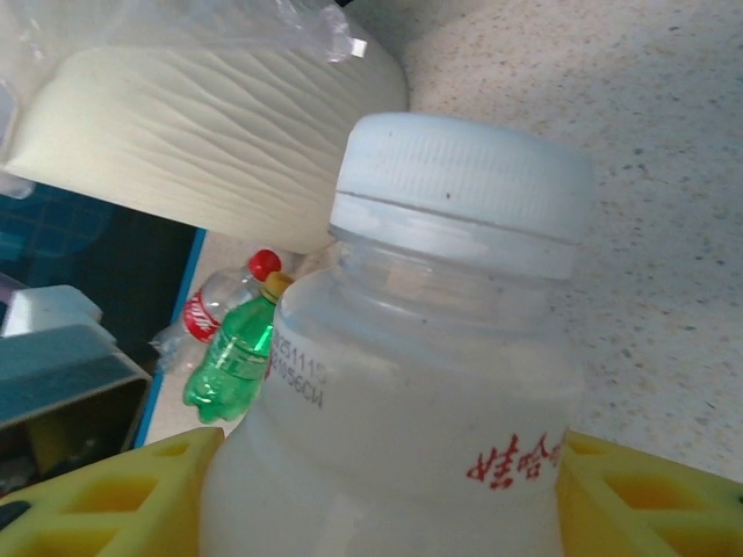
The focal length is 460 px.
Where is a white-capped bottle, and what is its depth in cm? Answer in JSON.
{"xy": [403, 432], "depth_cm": 7.5}
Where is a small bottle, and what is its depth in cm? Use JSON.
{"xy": [223, 388], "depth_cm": 42.3}
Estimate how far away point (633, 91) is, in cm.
24.6
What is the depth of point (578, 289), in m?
0.239
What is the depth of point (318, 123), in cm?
32.9
